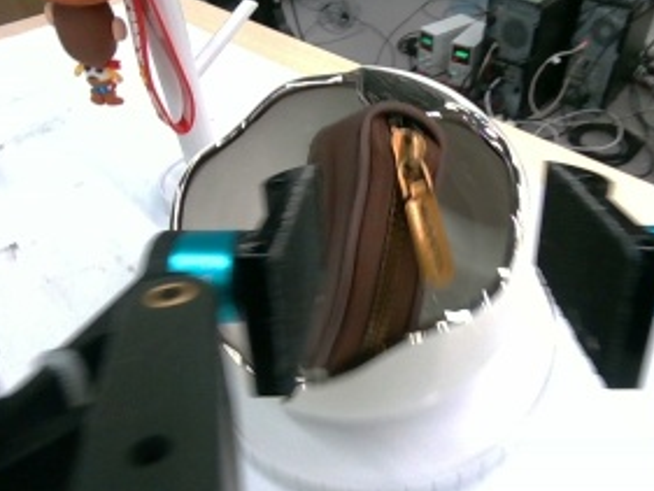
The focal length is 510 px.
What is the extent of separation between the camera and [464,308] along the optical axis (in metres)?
0.140

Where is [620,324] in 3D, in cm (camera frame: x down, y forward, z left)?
(1.4, 8.1, -5.0)

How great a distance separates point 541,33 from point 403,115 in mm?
1425

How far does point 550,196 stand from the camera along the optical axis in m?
0.113

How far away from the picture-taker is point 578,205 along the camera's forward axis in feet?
0.311

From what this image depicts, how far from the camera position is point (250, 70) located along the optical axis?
44.6 centimetres

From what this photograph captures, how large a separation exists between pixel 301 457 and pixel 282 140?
12.1cm

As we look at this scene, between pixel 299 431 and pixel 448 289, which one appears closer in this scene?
pixel 448 289

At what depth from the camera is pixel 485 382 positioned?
0.206 metres

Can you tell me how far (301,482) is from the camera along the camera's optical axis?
0.630ft

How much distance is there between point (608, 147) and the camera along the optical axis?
132.8cm

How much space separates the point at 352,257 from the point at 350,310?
1.6cm

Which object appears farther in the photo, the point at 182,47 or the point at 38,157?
the point at 38,157

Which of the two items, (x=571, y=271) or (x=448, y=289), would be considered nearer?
(x=571, y=271)

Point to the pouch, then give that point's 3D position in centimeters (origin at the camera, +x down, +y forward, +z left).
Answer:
[364,243], at (-0.1, 13.6, -1.0)

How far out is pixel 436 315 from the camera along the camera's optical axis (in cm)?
14.4

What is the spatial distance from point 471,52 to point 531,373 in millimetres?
1520

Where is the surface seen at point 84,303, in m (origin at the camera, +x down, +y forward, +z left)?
(0.029, 0.274, 0.121)
